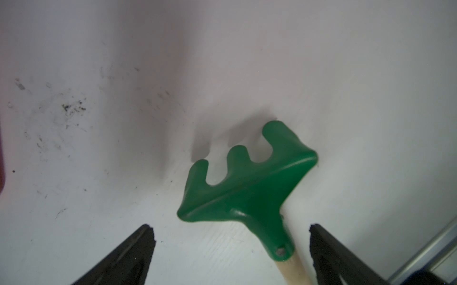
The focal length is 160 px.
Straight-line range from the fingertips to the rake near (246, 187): 3.5cm.
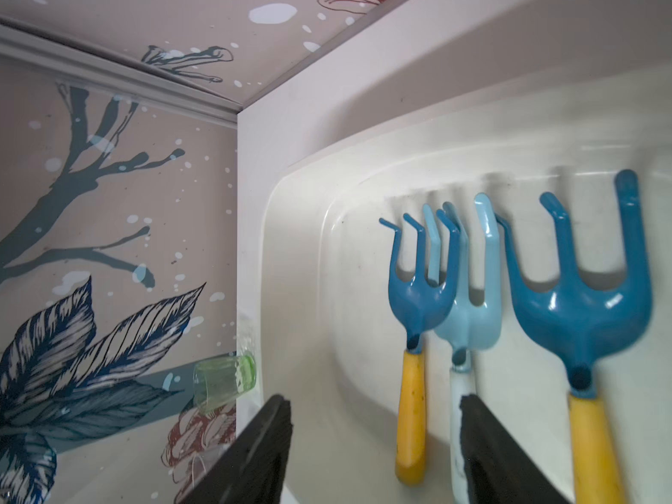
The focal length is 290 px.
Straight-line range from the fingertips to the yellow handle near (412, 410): 16.6cm.
